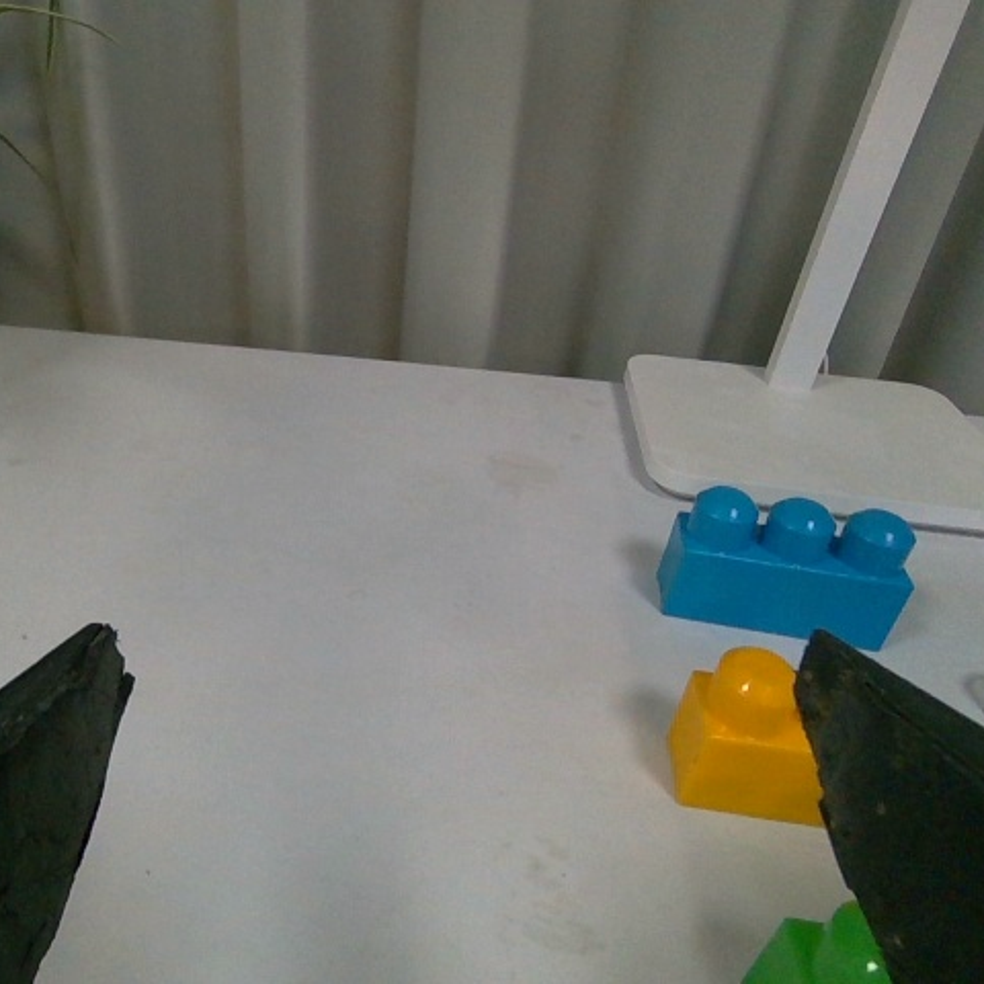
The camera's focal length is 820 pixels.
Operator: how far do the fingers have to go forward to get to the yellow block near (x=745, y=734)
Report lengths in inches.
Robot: 4.6 in
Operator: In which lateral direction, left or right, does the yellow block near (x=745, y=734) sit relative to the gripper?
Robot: right
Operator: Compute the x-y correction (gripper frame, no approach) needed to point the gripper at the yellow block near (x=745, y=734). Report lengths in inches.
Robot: right 4.5 in; down 5.3 in
